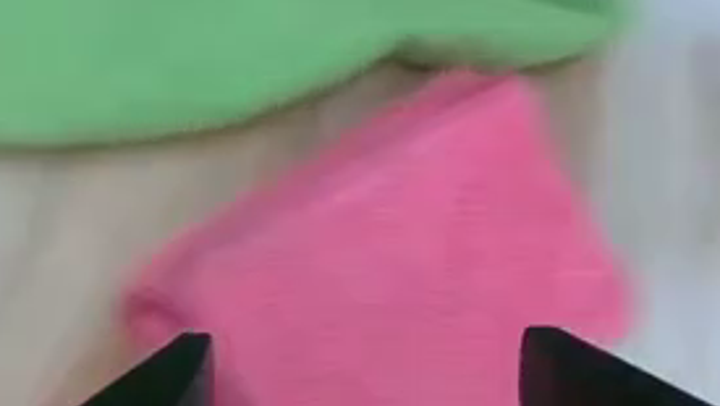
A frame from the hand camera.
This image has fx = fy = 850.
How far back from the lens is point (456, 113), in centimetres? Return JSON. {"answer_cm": 25.9}
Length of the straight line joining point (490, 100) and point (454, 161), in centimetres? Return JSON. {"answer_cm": 2.6}
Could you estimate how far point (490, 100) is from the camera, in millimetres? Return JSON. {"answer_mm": 266}
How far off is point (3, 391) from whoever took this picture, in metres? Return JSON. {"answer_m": 0.210}
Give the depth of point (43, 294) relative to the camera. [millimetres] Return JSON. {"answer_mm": 221}
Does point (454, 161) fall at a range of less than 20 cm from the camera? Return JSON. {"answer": false}
